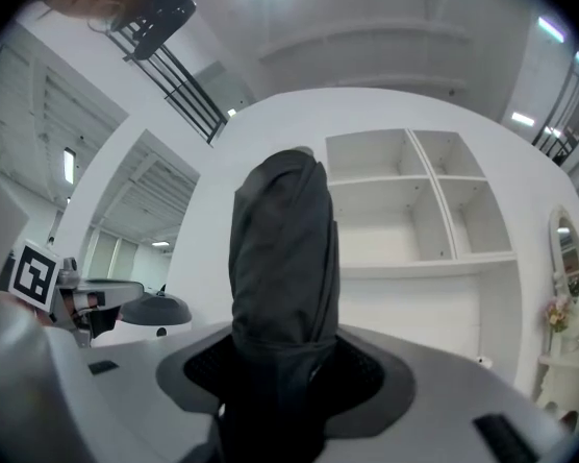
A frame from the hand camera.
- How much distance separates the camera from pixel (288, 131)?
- Maybe 1.31 meters.
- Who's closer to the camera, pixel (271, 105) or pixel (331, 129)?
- Pixel (331, 129), I think.
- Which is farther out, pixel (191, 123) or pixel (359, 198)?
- Pixel (191, 123), I'd say.
